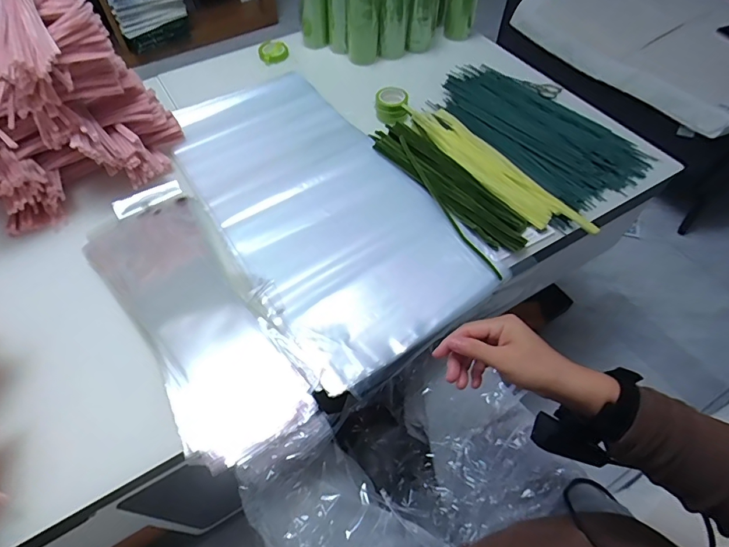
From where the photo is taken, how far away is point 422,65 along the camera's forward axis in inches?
36.82

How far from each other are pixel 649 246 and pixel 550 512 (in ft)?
3.748

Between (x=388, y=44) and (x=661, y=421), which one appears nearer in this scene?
(x=661, y=421)

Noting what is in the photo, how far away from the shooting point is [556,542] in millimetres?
454

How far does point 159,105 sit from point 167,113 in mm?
19

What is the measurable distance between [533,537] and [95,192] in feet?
2.650

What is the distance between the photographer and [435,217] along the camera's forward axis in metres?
0.670

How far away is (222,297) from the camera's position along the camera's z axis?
1.881 feet

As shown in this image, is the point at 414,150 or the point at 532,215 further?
the point at 414,150

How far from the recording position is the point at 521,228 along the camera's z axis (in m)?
0.657

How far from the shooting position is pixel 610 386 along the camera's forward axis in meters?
0.398

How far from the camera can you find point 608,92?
1.316 m

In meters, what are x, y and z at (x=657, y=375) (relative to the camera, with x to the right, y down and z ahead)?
(0.774, 0.270, 1.174)

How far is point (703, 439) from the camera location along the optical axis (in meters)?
0.385

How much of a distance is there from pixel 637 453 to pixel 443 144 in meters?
0.545

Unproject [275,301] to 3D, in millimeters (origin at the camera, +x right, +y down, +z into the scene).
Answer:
(-122, 38, 582)

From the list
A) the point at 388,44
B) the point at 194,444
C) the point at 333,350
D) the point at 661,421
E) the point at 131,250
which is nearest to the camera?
the point at 661,421

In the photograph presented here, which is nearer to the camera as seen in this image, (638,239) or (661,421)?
(661,421)

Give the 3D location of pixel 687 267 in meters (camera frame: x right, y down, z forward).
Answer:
(0.993, -0.019, 1.364)

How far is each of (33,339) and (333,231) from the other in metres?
0.501

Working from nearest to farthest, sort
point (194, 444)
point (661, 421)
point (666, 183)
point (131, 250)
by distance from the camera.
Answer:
point (661, 421) < point (194, 444) < point (131, 250) < point (666, 183)

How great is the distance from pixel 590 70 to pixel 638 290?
0.719 m

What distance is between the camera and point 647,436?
1.251 feet
